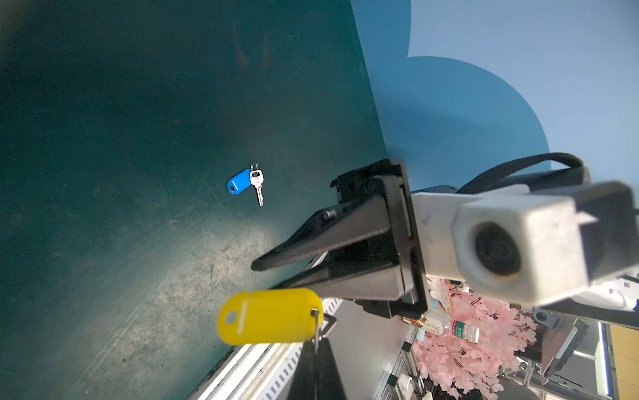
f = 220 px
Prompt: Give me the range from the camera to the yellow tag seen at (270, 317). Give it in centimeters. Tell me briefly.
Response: About 11.6cm from the camera.

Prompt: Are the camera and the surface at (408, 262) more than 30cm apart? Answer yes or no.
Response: No

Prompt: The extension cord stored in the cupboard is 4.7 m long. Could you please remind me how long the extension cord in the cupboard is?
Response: 4.7 m

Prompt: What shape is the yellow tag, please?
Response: It is a flat, elongated shape with rounded ends.

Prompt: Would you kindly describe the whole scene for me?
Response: A dark green work surface holds a small key with a blue tag, while a yellow tag hangs near the gripper at the bottom edge. Another robot arm with a black two-fingered gripper reaches in from the right. Behind it are a blue wall with rounded shapes, some pink blossoms and assorted equipment.

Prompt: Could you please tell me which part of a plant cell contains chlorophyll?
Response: The chloroplasts

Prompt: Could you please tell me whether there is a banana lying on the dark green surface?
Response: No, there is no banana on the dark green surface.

